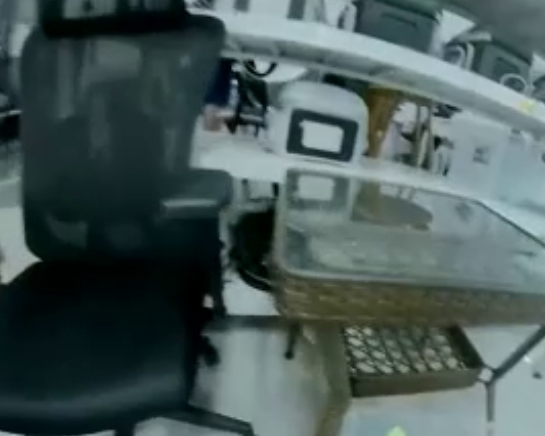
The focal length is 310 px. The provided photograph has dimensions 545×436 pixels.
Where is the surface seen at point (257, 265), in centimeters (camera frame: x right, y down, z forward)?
(-5.8, 16.5, 114.5)

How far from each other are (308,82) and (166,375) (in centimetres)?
91.4

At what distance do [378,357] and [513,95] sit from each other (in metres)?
0.92

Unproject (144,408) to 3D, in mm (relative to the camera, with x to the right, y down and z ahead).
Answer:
(-214, 264, 432)

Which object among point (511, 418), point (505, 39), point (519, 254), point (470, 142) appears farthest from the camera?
point (470, 142)

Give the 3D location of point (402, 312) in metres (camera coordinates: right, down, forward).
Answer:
(0.152, 0.112, 0.339)

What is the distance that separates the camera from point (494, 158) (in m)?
1.16

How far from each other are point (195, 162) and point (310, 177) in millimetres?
357

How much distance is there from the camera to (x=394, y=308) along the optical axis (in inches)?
13.32

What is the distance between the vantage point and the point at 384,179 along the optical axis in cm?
97.1

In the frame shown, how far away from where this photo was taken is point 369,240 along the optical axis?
1.519 feet

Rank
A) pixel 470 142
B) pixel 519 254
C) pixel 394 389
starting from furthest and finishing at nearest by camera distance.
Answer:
1. pixel 470 142
2. pixel 394 389
3. pixel 519 254

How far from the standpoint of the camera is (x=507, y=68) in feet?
2.89

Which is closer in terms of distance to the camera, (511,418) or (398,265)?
(398,265)

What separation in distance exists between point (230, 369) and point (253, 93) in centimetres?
130.9

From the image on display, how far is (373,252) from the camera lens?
0.42 m

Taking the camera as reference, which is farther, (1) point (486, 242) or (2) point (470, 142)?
(2) point (470, 142)

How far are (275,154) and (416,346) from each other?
754mm

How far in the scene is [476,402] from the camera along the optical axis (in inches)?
30.43

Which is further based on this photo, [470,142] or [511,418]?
[470,142]

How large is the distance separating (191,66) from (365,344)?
2.564 feet

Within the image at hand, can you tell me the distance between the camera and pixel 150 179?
784 millimetres

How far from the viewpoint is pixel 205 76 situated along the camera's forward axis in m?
0.77
